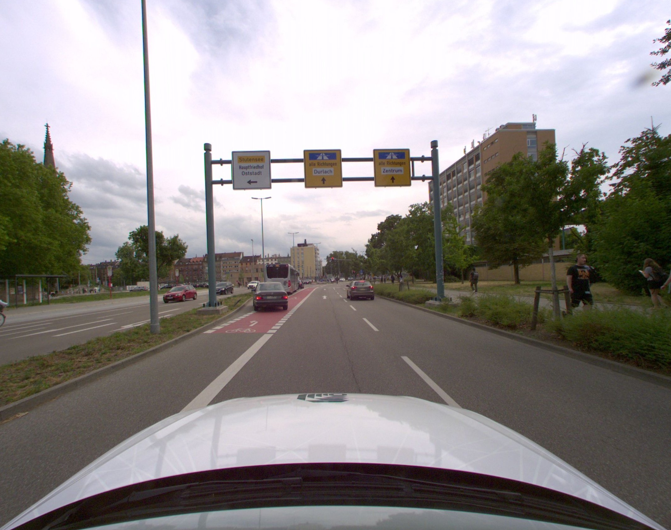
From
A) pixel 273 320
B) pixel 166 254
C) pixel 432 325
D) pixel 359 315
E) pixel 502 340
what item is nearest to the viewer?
pixel 502 340

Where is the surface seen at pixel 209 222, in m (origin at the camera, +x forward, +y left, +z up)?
(13.59, 5.77, 1.92)

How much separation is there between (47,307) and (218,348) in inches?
1009

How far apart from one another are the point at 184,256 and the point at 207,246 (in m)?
43.4

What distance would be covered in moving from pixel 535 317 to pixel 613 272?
33.4ft

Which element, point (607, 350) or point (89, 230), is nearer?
point (607, 350)

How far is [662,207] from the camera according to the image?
14376 millimetres

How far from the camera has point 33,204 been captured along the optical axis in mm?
25946

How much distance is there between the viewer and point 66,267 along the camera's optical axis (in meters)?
45.1

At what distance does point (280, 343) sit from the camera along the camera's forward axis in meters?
7.19

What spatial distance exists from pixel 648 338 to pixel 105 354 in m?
9.39

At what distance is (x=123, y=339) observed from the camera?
738 centimetres

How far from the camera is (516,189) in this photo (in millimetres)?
7240

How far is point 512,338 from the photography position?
294 inches

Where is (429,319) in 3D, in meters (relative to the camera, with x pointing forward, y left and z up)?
(11.15, -3.38, -1.95)

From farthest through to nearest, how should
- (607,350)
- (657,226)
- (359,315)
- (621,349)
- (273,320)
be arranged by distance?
1. (657,226)
2. (359,315)
3. (273,320)
4. (607,350)
5. (621,349)

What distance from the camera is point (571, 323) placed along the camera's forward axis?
20.2 feet

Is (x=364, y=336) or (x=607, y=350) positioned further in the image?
(x=364, y=336)

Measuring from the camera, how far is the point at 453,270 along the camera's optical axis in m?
55.4

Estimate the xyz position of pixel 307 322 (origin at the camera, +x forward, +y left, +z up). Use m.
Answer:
(10.79, 1.04, -2.05)

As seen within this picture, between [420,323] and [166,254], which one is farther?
[166,254]

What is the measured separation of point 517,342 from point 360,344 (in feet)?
11.5

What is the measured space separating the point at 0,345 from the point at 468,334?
13.4m
